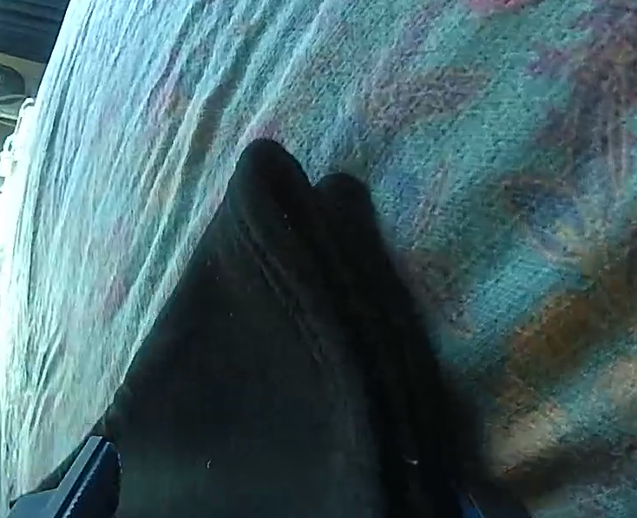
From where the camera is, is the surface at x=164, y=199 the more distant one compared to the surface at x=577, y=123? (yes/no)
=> Yes
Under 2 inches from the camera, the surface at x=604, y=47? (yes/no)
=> No
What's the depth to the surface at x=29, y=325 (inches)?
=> About 28.6 inches
